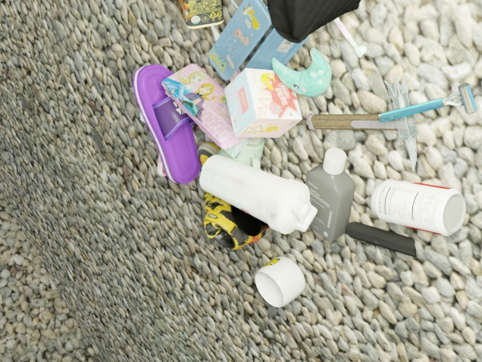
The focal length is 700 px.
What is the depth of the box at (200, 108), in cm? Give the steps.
Edge pixels: (174, 73), (241, 140)
Actual size: about 18.1 cm
Size in pixels = sqrt((241 - 174)^2 + (140 - 73)^2) = 95 px
Distance = focal length * actual size / size in pixels = 700 * 18.1 / 95 = 133.4 cm
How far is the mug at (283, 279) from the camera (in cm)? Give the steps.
Edge pixels: (260, 295), (298, 266)
Actual size: about 10.2 cm
Size in pixels = sqrt((298 - 260)^2 + (295 - 266)^2) = 48 px
Distance = focal length * actual size / size in pixels = 700 * 10.2 / 48 = 148.7 cm
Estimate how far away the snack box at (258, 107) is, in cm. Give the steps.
Edge pixels: (226, 103), (298, 103)
Actual size: about 12.2 cm
Size in pixels = 298 - 226 = 72 px
Distance = focal length * actual size / size in pixels = 700 * 12.2 / 72 = 118.6 cm
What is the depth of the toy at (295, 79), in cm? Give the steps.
Edge pixels: (278, 77), (329, 64)
Actual size: about 8.6 cm
Size in pixels = sqrt((329 - 278)^2 + (77 - 64)^2) = 53 px
Distance = focal length * actual size / size in pixels = 700 * 8.6 / 53 = 113.6 cm
